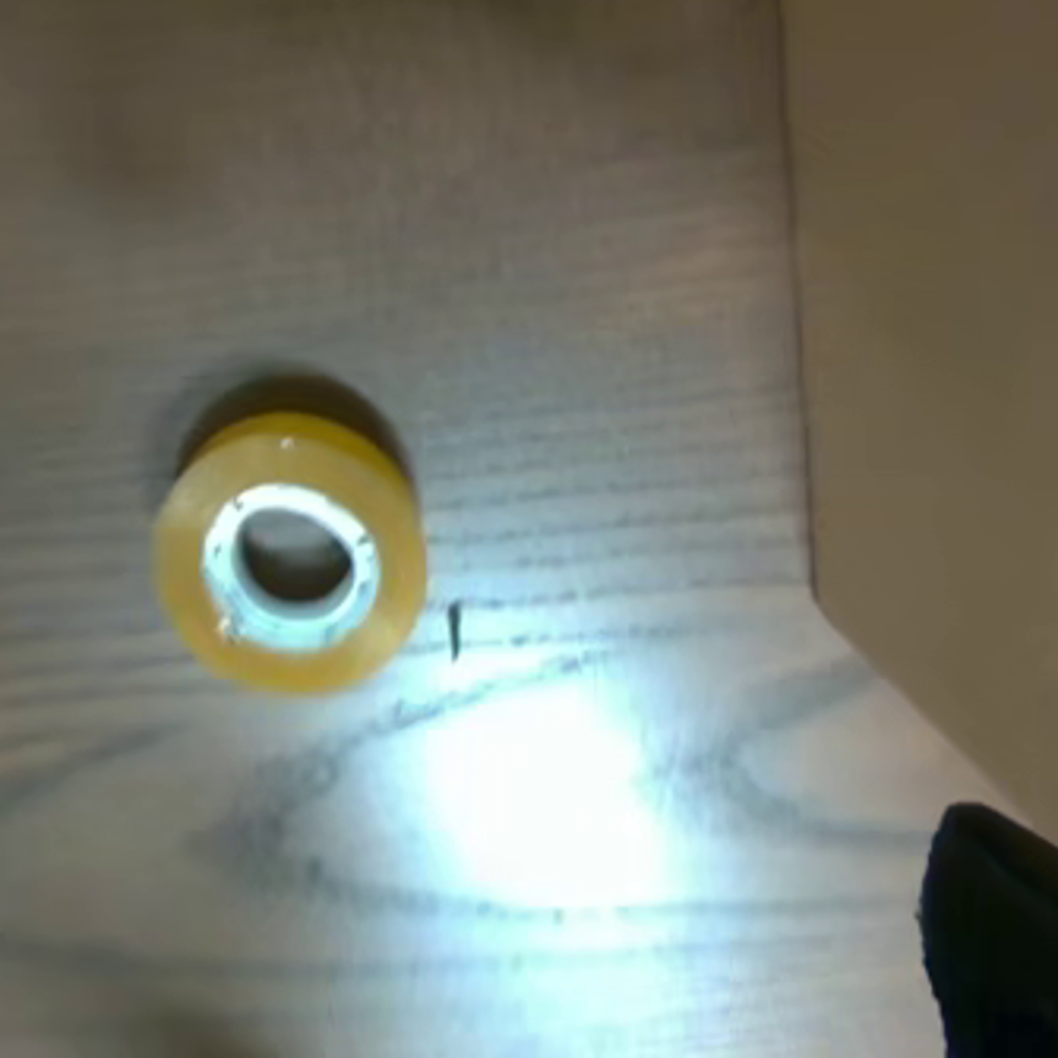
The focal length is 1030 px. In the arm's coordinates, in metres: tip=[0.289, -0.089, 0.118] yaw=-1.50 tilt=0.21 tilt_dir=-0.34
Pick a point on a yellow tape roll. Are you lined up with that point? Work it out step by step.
Yellow tape roll: pixel (282, 462)
Going straight down, the gripper lands at: (383, 514)
Offset right in the image ≈ -0.019 m
Offset up in the image ≈ 0.010 m
Image right, in the arm's axes = (cos(yaw), sin(yaw)) = (cos(-1.50), sin(-1.50)) = (0.071, -0.997)
Image up, in the arm's axes = (-sin(yaw), cos(yaw)) = (0.997, 0.071)
Move = offset right × image right + offset up × image up = -0.019 × (0.071, -0.997) + 0.010 × (0.997, 0.071) = (0.009, 0.020) m
Target = tip + move = (0.289, -0.089) + (0.009, 0.020) = (0.298, -0.069) m
Length of the move = √(0.009² + 0.020²) = 0.022 m
Lined up (within 0.02 m)? 0.022 ≥ 0.02, so no
